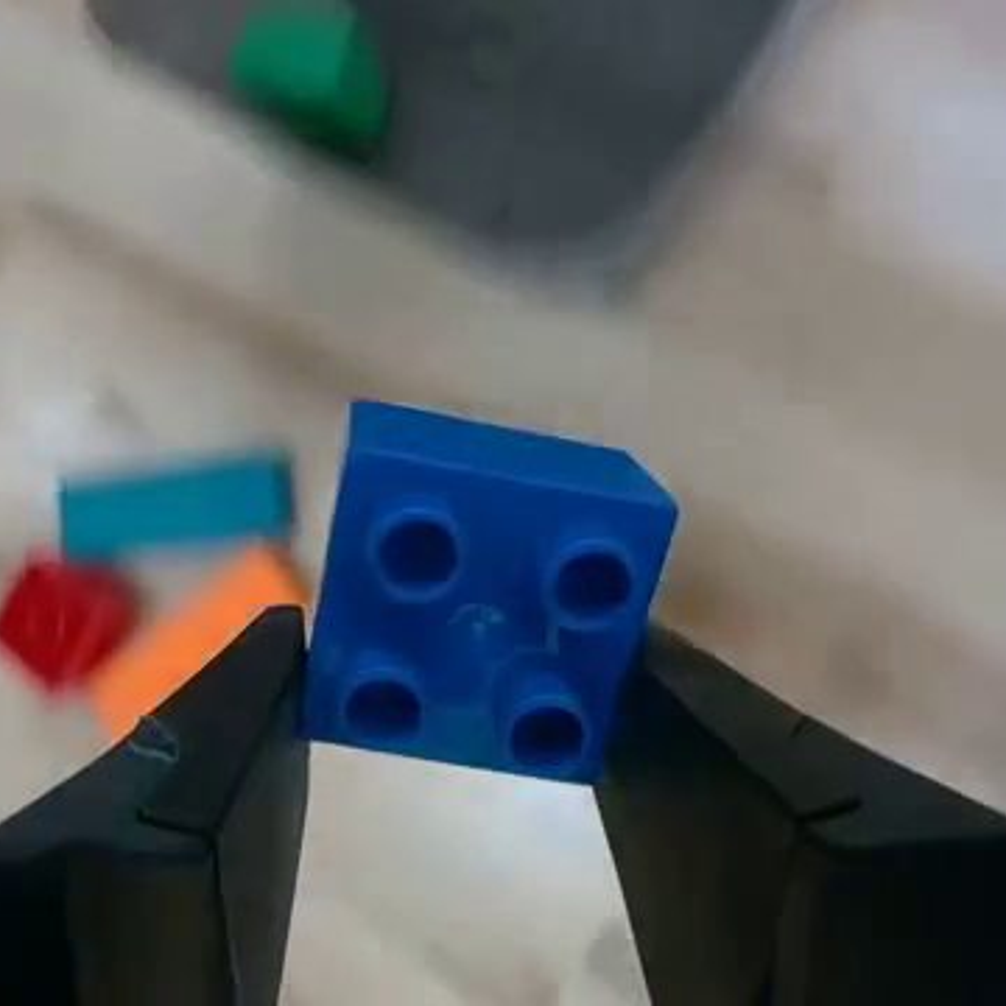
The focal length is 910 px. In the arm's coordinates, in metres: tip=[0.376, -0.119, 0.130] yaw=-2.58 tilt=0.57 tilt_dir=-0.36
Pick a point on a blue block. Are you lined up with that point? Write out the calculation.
Blue block: at (501, 526)
Spot straight below the gripper: (465, 655)
Gap right in the picture ≈ 0.011 m
Gap up in the picture ≈ 0.013 m
Picture right, in the arm's axes = (cos(yaw), sin(yaw)) = (cos(-2.58), sin(-2.58)) = (-0.846, -0.533)
Picture up, in the arm's axes = (-sin(yaw), cos(yaw)) = (0.533, -0.846)
Move = gap right × picture right + gap up × picture up = 0.011 × (-0.846, -0.533) + 0.013 × (0.533, -0.846) = (-0.002, -0.017) m
New position = tip + move = (0.376, -0.119) + (-0.002, -0.017) = (0.374, -0.136) m
Length of the move = √((-0.002)² + (-0.017)²) = 0.017 m
Lined up (within 0.02 m)? 0.017 < 0.02, so yes
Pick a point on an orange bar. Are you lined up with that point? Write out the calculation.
Orange bar: at (166, 655)
Spot straight below the gripper: (465, 655)
Gap right in the picture ≈ -0.122 m
Gap up in the picture ≈ -0.014 m
Picture right, in the arm's axes = (cos(yaw), sin(yaw)) = (cos(-2.58), sin(-2.58)) = (-0.846, -0.533)
Picture up, in the arm's axes = (-sin(yaw), cos(yaw)) = (0.533, -0.846)
Move = gap right × picture right + gap up × picture up = -0.122 × (-0.846, -0.533) + (-0.014) × (0.533, -0.846) = (0.096, 0.077) m
New position = tip + move = (0.376, -0.119) + (0.096, 0.077) = (0.472, -0.042) m
Length of the move = √(0.096² + 0.077²) = 0.123 m
Lined up (within 0.02 m)? 0.123 ≥ 0.02, so no
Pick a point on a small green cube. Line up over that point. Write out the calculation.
Small green cube: at (308, 79)
Spot straight below the gripper: (465, 655)
Gap right in the picture ≈ -0.066 m
Gap up in the picture ≈ 0.135 m
Picture right, in the arm's axes = (cos(yaw), sin(yaw)) = (cos(-2.58), sin(-2.58)) = (-0.846, -0.533)
Picture up, in the arm's axes = (-sin(yaw), cos(yaw)) = (0.533, -0.846)
Move = gap right × picture right + gap up × picture up = -0.066 × (-0.846, -0.533) + 0.135 × (0.533, -0.846) = (0.128, -0.079) m
New position = tip + move = (0.376, -0.119) + (0.128, -0.079) = (0.504, -0.198) m
Length of the move = √(0.128² + (-0.079)²) = 0.150 m
Lined up already (within 0.02 m)? 0.150 ≥ 0.02, so no
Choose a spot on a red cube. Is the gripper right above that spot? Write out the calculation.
Red cube: at (65, 613)
Spot straight below the gripper: (465, 655)
Gap right in the picture ≈ -0.153 m
Gap up in the picture ≈ -0.003 m
Picture right, in the arm's axes = (cos(yaw), sin(yaw)) = (cos(-2.58), sin(-2.58)) = (-0.846, -0.533)
Picture up, in the arm's axes = (-sin(yaw), cos(yaw)) = (0.533, -0.846)
Move = gap right × picture right + gap up × picture up = -0.153 × (-0.846, -0.533) + (-0.003) × (0.533, -0.846) = (0.128, 0.084) m
New position = tip + move = (0.376, -0.119) + (0.128, 0.084) = (0.504, -0.035) m
Length of the move = √(0.128² + 0.084²) = 0.153 m
Lined up (within 0.02 m)? 0.153 ≥ 0.02, so no
